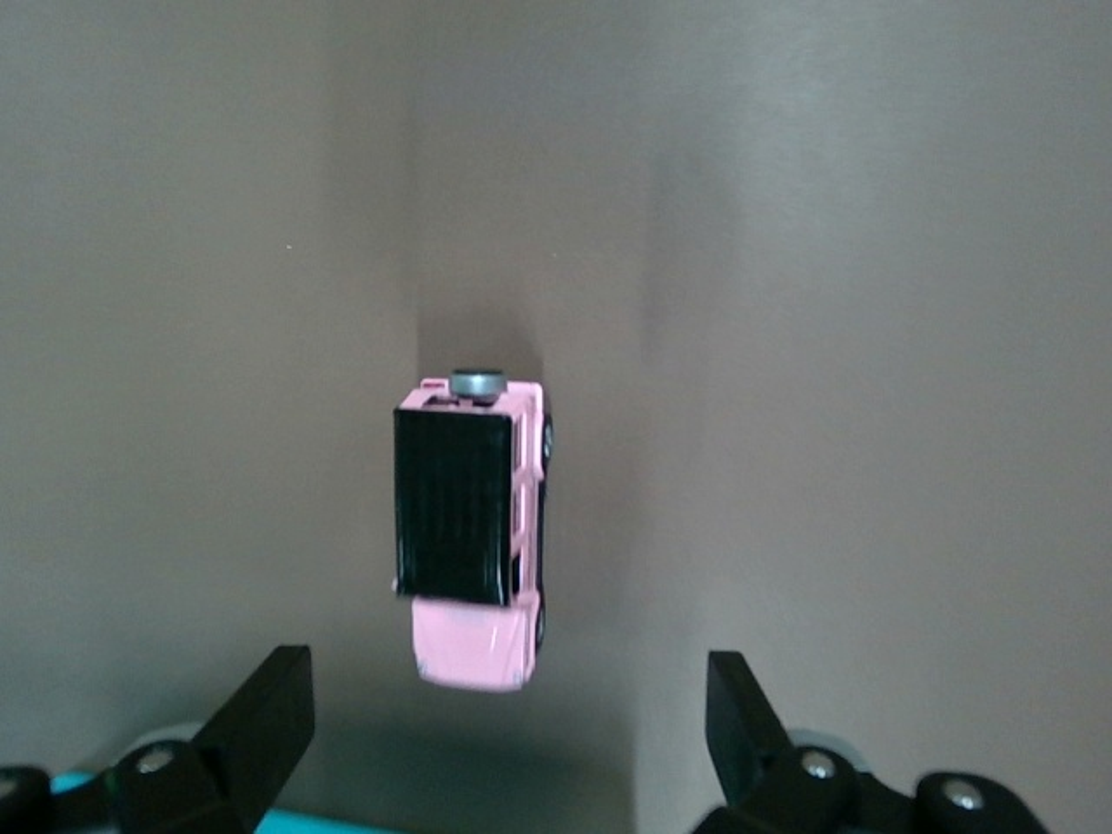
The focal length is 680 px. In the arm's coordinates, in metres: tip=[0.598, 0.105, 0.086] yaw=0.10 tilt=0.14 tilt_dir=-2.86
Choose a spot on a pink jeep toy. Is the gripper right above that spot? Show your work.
Pink jeep toy: pixel (473, 433)
Going straight down, the gripper lands at: (534, 617)
Error right in the image ~ -0.011 m
Error up in the image ~ 0.054 m
Image right, in the arm's axes = (cos(yaw), sin(yaw)) = (cos(0.10), sin(0.10)) = (0.995, 0.100)
Image up, in the arm's axes = (-sin(yaw), cos(yaw)) = (-0.100, 0.995)
Move = error right * image right + error up * image up = -0.011 * (0.995, 0.100) + 0.054 * (-0.100, 0.995) = (-0.016, 0.053) m
New position = tip + move = (0.598, 0.105) + (-0.016, 0.053) = (0.582, 0.158) m
Length of the move = sqrt((-0.016)**2 + 0.053**2) = 0.055 m
Lined up (within 0.02 m)? 0.055 >= 0.02, so no
